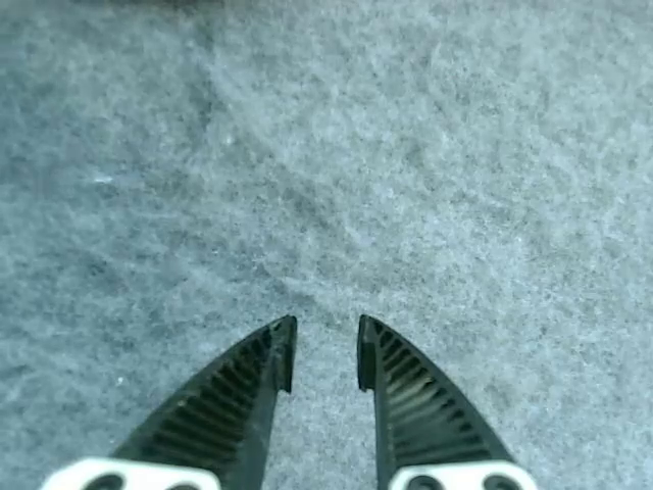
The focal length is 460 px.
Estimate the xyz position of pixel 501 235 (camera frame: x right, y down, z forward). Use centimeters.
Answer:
(5.9, -0.4, 16.5)

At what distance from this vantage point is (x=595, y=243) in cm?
17.7

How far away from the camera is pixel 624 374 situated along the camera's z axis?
0.171 meters

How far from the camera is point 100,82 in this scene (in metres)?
0.134

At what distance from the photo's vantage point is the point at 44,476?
116mm

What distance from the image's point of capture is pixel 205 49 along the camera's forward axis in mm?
144

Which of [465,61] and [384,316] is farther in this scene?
[465,61]

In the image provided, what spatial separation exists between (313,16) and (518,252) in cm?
10.9

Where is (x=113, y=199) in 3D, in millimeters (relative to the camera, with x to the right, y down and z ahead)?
(-63, -13, 130)

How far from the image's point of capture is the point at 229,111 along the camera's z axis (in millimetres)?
143

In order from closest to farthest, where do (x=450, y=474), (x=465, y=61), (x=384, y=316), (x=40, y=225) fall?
1. (x=450, y=474)
2. (x=40, y=225)
3. (x=384, y=316)
4. (x=465, y=61)

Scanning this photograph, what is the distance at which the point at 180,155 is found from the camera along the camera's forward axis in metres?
0.137

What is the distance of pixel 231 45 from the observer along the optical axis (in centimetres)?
14.7

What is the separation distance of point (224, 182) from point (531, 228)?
0.361ft

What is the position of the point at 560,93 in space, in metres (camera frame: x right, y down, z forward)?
(0.089, -0.061, 0.184)

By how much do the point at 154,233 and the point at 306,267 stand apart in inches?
1.78

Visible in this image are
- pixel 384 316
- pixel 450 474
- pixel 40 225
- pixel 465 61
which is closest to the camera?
pixel 450 474

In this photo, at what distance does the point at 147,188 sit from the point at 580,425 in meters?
0.164

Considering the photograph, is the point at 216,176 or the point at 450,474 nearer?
the point at 450,474

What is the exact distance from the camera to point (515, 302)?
16.3 centimetres

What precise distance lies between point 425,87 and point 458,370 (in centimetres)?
9.9

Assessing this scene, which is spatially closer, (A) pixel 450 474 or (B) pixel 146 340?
(A) pixel 450 474

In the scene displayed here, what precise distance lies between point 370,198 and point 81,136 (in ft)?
0.287
